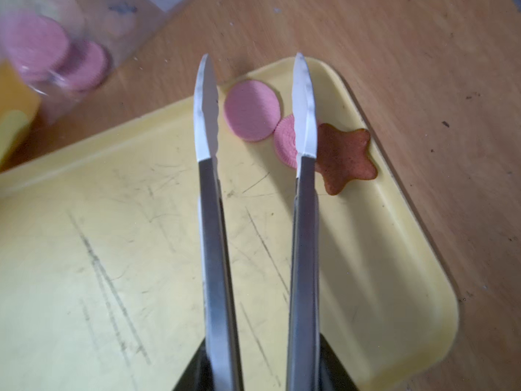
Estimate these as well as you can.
Q1. If the robot turns its camera a little to the right, does the brown star cookie located at 344,164 move toward the middle of the view?
A1. yes

Q2. If you reflected this image in a mirror held along its side edge, would the reflection show the round pink cookie located at 251,106 to the right or left of the brown star cookie located at 344,164?
A2. right

Q3. To move the yellow tray located at 62,249 toward the middle of the image, do I slide it left or right?
A3. right

Q4. If the camera pans left, will the yellow tray located at 62,249 drift toward the middle of the frame?
A4. yes

